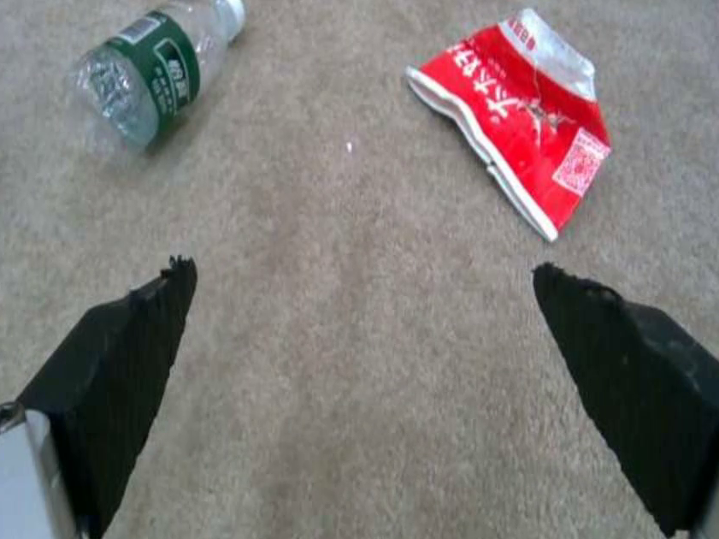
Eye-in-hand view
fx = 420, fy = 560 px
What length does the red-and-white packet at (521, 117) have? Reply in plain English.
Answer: The maximum extent of the red-and-white packet at (521, 117) is roughly 14.8 centimetres.
